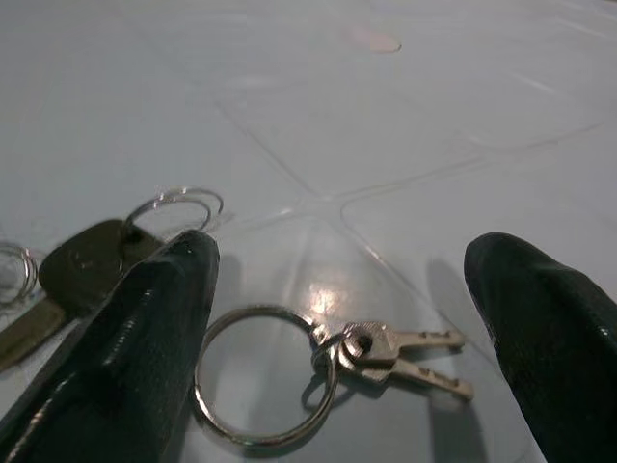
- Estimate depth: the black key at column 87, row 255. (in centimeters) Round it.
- Somewhere near 13cm.
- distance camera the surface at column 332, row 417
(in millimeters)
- Roughly 100mm from the viewpoint.
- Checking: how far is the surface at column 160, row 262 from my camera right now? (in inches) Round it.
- It's 3in away.
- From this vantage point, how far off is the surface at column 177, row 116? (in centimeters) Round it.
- About 20cm from the camera.
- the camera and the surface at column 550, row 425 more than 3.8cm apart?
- Yes.
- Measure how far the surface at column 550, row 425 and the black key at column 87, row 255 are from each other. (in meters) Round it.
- 0.13m or so.
